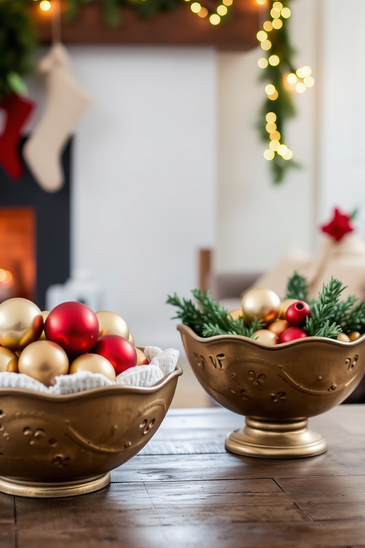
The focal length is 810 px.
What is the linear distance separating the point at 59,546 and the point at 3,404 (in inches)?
5.2

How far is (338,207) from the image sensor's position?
379 centimetres

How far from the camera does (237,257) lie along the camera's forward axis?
3841mm

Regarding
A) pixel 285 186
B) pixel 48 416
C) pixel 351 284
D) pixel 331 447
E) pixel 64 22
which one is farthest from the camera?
pixel 285 186

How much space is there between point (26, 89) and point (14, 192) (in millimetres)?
443

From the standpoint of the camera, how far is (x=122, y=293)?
3503 mm

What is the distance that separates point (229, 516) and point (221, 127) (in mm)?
3115

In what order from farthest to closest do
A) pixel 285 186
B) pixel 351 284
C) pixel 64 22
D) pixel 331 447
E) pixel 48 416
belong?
pixel 285 186 > pixel 64 22 > pixel 351 284 > pixel 331 447 > pixel 48 416

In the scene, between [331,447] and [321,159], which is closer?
[331,447]

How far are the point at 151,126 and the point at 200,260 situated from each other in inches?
24.2

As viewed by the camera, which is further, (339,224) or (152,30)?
(152,30)

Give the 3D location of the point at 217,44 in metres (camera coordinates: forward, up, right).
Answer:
(3.36, 0.96, 0.15)

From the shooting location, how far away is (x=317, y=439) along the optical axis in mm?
955

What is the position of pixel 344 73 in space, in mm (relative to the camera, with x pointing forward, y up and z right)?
(3766, 936, 757)

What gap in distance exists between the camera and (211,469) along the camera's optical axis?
89 centimetres

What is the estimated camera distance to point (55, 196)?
11.4ft

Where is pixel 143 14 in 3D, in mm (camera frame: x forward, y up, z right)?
(3266, 1057, -161)

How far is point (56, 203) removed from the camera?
3.49 metres

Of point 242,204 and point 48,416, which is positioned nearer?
point 48,416

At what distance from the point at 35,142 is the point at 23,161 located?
21cm

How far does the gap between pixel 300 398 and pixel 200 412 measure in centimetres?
27

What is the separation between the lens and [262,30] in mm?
3476

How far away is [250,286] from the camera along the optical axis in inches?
110
